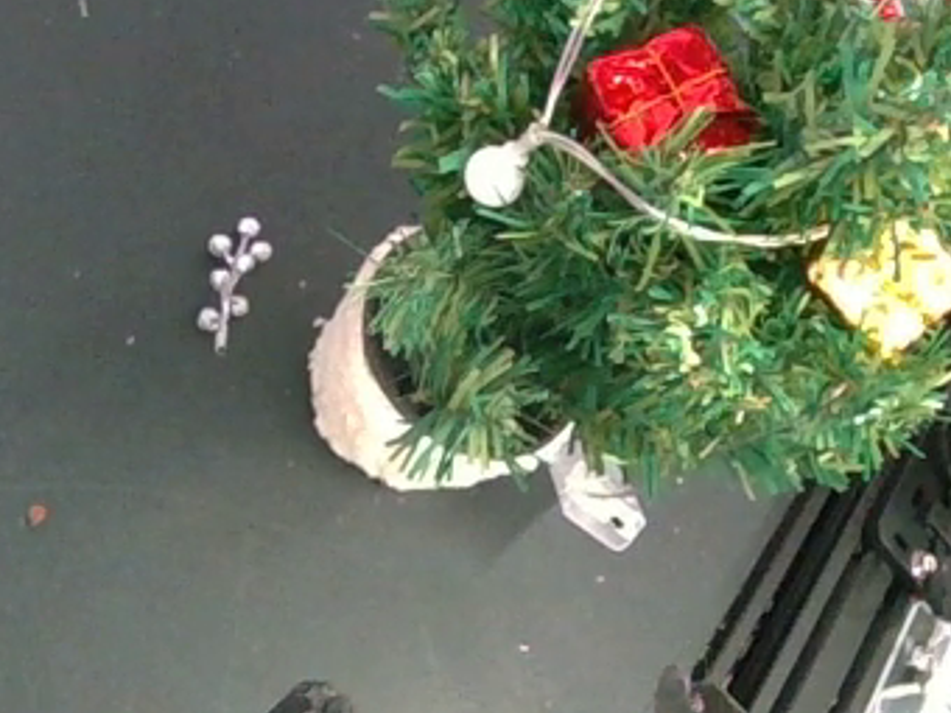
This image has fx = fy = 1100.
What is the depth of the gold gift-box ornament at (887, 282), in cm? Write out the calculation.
Physical span ≈ 3.0 cm
Opposite edges: (845, 318), (937, 241)
Span in the image = √((937 − 845)² + (318 − 241)²) = 120 px
Depth = focal length × physical span / span in the image = 1100 × 3.0 / 120 = 27.5 cm
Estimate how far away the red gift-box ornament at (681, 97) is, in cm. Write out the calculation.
Physical span ≈ 3.7 cm
Opposite edges: (594, 130), (730, 79)
Span in the image = √((730 − 594)² + (130 − 79)²) = 145 px
Depth = focal length × physical span / span in the image = 1100 × 3.7 / 145 = 28.1 cm
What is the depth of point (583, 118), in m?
0.286
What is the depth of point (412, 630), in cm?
44.0
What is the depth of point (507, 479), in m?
0.489
